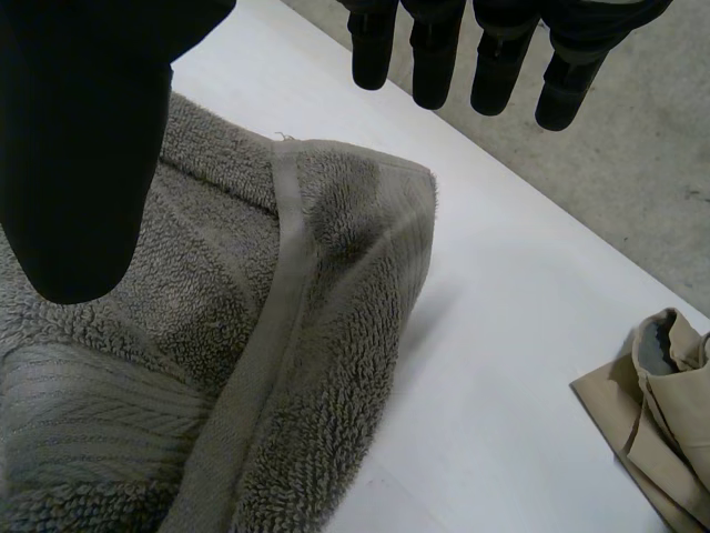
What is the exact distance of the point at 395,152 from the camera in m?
0.445

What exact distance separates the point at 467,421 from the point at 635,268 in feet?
1.563

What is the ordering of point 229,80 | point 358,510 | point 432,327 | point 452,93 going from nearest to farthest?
point 358,510 < point 432,327 < point 229,80 < point 452,93

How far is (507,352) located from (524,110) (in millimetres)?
442

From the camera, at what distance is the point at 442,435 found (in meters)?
0.205

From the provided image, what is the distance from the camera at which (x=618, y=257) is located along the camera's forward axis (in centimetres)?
57.2

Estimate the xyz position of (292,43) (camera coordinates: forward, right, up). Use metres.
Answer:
(0.578, -0.078, 0.291)

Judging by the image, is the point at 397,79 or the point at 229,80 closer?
the point at 229,80

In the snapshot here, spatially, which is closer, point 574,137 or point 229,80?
point 229,80

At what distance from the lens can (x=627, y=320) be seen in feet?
1.352

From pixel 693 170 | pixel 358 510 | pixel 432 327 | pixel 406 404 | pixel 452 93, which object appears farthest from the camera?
pixel 452 93

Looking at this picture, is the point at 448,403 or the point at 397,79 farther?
the point at 397,79

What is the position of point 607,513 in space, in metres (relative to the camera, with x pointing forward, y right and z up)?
(0.218, 0.129, -0.126)

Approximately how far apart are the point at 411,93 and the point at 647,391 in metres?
0.545

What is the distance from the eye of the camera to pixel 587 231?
1.933ft

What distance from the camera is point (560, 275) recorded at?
41.3 centimetres

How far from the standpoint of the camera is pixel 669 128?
0.524 metres

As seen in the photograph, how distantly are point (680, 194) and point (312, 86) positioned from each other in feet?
1.541

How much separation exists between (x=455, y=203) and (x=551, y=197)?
27.2 centimetres

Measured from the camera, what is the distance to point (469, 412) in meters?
0.224

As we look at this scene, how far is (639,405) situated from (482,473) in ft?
0.434

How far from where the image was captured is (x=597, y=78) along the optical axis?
0.544 metres

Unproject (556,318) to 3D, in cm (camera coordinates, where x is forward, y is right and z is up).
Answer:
(34.3, 16.2, -4.4)
